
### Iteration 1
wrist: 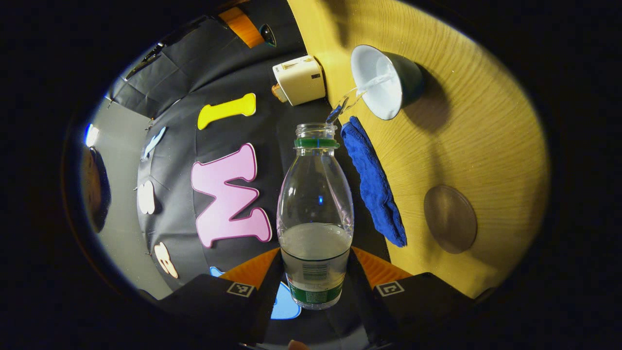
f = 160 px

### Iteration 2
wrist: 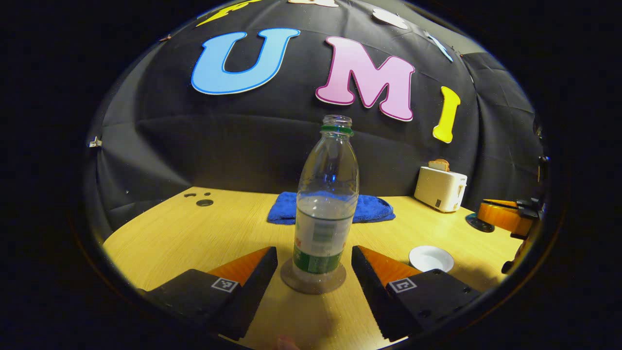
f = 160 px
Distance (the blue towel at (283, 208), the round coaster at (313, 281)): 22.6 centimetres
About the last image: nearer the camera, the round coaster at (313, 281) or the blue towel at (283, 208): The round coaster
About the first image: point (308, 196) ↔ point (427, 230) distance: 16.3 centimetres
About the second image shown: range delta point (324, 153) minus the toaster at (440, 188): -31.8 centimetres
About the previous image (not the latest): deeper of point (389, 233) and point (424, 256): Point (389, 233)
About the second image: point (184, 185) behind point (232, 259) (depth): 23.4 centimetres
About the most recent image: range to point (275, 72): 32.3 centimetres
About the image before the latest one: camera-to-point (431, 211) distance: 13.2 centimetres
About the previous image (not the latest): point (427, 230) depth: 14.6 centimetres
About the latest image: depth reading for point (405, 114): 43.8 centimetres
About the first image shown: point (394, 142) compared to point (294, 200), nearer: Point (294, 200)
